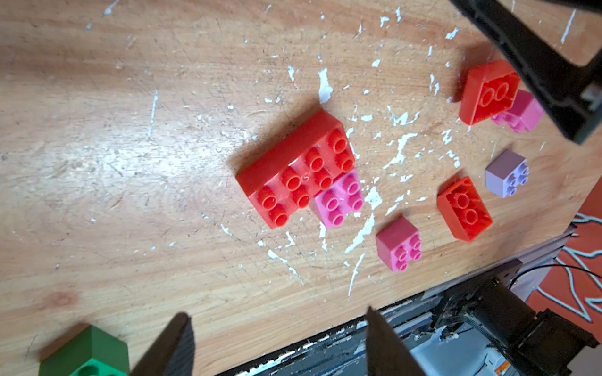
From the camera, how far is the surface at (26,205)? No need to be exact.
around 0.13 metres
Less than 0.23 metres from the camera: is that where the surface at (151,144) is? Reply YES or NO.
YES
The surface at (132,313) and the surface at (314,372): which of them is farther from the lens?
the surface at (314,372)
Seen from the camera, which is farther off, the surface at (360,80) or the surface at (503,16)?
the surface at (360,80)
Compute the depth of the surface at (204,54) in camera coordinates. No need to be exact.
around 0.13 metres
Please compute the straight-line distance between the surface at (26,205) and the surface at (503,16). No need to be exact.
around 0.22 metres
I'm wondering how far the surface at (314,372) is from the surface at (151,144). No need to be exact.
around 0.32 metres
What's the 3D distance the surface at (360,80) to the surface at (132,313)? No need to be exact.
around 0.19 metres
